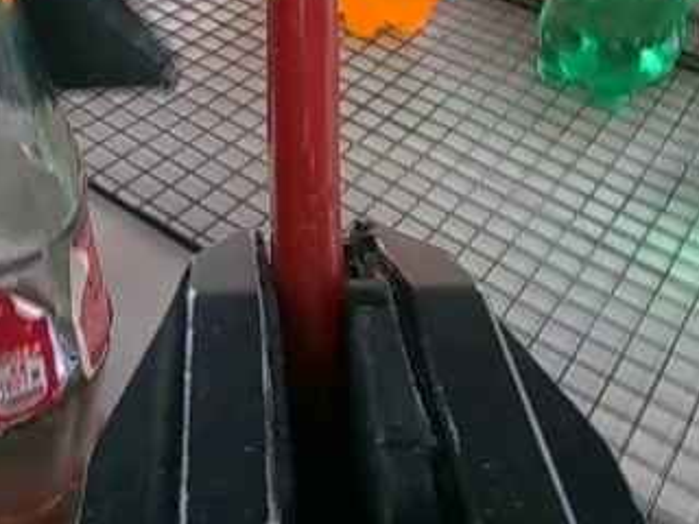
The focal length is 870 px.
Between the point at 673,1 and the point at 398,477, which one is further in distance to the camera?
the point at 673,1

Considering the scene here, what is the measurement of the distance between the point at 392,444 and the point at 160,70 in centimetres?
11.7

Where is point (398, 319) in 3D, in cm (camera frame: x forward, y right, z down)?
(7.5, 0.4, 0.5)

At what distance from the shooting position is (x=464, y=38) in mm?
424

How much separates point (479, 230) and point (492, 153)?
48mm

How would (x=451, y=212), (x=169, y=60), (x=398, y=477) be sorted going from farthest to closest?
1. (x=451, y=212)
2. (x=169, y=60)
3. (x=398, y=477)

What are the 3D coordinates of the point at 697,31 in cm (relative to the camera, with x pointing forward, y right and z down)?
(43.6, 16.8, -11.3)

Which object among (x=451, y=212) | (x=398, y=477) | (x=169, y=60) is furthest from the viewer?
(x=451, y=212)

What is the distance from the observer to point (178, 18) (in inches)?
15.95

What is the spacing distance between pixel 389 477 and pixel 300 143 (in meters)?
0.031

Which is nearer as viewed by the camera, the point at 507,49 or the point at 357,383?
the point at 357,383

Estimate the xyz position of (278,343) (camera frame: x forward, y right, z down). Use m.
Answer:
(0.072, -0.006, 0.007)

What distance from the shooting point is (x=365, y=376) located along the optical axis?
0.069 meters

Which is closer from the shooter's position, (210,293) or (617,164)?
(210,293)

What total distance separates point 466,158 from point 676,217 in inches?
3.26

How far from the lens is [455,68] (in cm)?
40.6

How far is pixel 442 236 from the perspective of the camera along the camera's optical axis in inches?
12.92

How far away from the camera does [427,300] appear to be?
3.01 inches

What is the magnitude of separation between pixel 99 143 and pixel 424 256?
276 millimetres

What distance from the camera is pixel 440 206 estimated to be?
1.112 feet

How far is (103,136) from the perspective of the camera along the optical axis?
1.107ft

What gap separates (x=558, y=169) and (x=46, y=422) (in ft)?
0.833

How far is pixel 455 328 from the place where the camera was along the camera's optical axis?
7.4 centimetres
